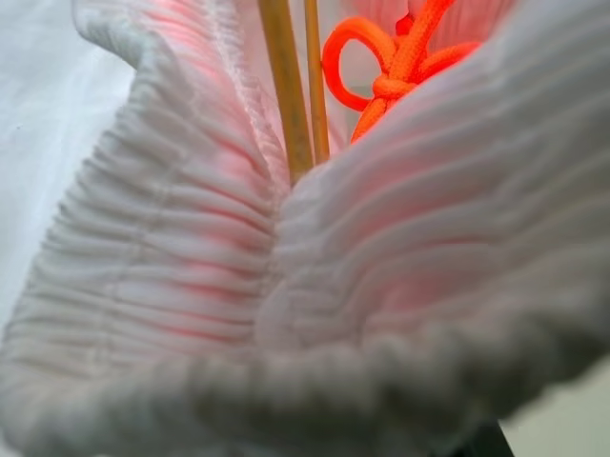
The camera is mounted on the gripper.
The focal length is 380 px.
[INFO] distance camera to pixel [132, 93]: 3.1 in
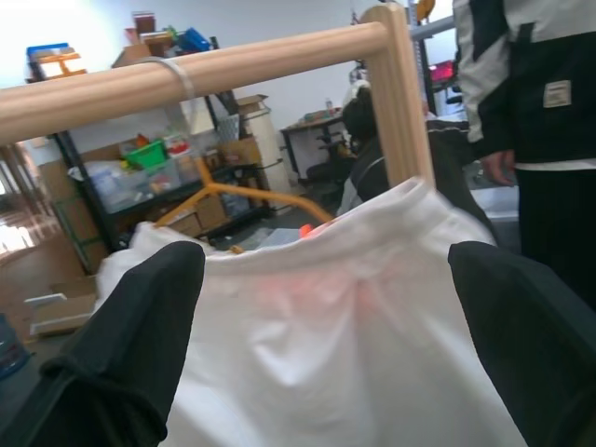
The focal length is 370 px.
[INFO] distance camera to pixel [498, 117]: 32.2 in
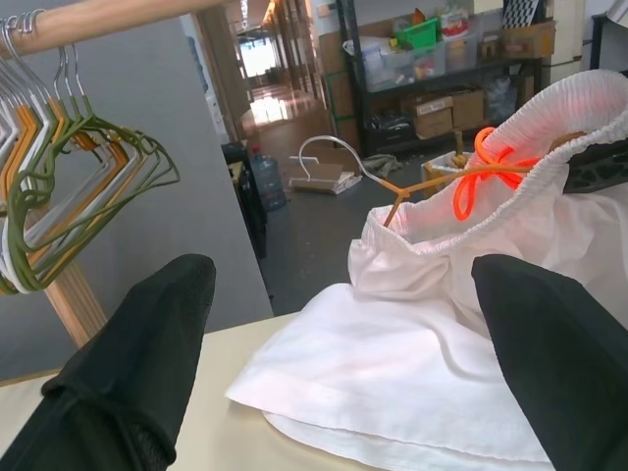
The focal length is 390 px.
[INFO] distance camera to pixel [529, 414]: 3.1 in
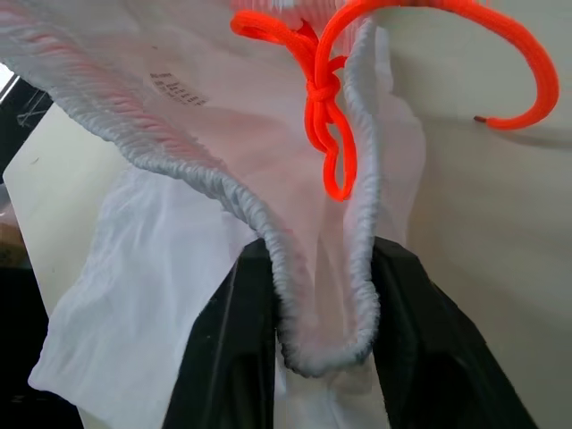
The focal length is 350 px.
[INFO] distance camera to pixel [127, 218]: 10.7 in
